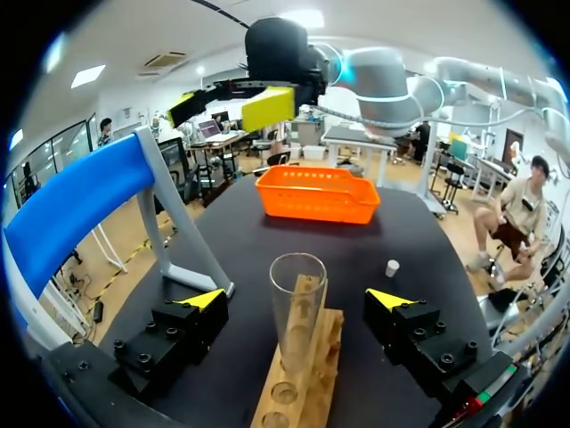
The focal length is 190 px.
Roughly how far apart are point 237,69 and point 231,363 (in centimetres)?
625.7

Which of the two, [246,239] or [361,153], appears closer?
[246,239]

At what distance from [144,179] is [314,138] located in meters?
3.759

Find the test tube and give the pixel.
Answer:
(296, 311)

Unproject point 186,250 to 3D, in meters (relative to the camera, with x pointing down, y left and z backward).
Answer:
(0.061, 0.241, -0.373)

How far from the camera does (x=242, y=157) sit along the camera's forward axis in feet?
12.496

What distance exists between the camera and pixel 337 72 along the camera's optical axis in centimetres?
24.5

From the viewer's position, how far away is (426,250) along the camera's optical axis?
14.04 inches

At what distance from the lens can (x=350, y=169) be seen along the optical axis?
2.136 m

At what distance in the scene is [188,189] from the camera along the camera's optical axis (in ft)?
4.107

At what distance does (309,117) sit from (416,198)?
366.2 cm

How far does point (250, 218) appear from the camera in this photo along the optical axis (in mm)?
476

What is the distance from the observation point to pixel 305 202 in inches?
17.01

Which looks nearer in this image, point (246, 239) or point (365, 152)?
point (246, 239)

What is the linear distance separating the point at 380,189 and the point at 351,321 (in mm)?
509

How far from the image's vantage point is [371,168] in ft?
10.303

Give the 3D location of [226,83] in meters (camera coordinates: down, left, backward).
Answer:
(-0.158, 0.076, -0.162)

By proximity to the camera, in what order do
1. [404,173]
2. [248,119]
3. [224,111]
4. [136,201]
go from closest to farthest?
[248,119], [136,201], [404,173], [224,111]
